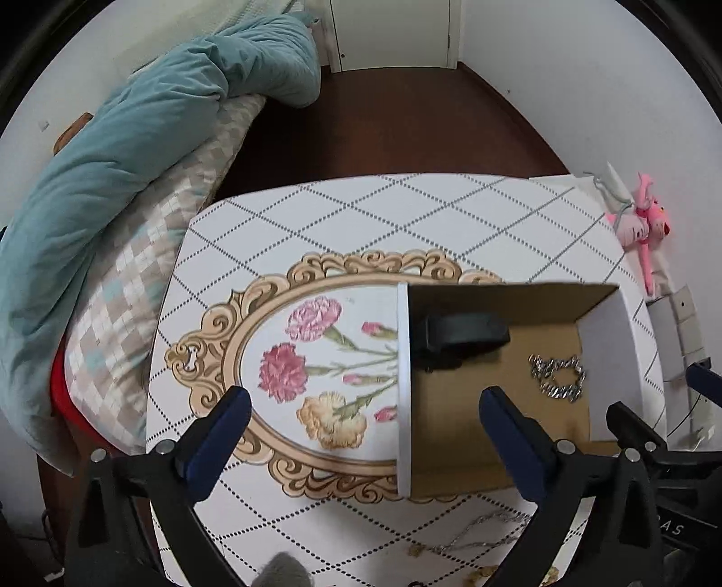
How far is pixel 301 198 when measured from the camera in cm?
29.1

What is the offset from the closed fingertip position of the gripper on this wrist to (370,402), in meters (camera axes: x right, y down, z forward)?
(0.005, 0.037, 0.071)

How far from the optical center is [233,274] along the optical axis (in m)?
0.259

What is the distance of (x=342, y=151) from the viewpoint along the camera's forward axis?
39.27 inches

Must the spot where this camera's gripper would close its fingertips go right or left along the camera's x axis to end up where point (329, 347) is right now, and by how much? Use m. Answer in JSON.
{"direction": "left", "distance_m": 0.028}

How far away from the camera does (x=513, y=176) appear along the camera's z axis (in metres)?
0.888

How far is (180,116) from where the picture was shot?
10.65 inches

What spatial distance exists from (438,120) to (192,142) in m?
1.149

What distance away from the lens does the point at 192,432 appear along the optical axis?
7.0cm

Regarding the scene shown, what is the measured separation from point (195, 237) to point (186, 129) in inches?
8.09

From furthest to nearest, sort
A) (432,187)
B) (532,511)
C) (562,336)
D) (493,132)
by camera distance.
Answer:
(493,132) > (432,187) > (562,336) > (532,511)

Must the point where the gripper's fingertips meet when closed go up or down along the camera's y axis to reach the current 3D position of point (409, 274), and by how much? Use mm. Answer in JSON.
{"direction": "up", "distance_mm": 64}

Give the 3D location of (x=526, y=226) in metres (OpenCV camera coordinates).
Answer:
(0.176, -0.087, 0.253)

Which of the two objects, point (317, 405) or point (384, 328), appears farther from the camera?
point (384, 328)

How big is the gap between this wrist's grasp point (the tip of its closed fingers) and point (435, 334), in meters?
0.061

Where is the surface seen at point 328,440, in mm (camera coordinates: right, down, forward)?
(-26, 101, 191)

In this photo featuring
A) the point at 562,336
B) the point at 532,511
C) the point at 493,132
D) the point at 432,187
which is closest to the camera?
the point at 532,511

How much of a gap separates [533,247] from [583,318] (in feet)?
0.295

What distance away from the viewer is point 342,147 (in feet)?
3.305

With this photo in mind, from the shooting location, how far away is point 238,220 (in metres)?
0.290

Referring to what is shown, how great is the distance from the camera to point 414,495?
11.3 centimetres

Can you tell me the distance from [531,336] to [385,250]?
0.154m

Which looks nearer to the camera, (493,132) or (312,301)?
(312,301)

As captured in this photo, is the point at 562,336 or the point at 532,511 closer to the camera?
the point at 532,511

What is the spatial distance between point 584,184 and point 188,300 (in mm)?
956

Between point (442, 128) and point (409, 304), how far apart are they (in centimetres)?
122.5

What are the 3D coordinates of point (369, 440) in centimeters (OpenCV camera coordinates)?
(0.4, 9.9, 18.9)
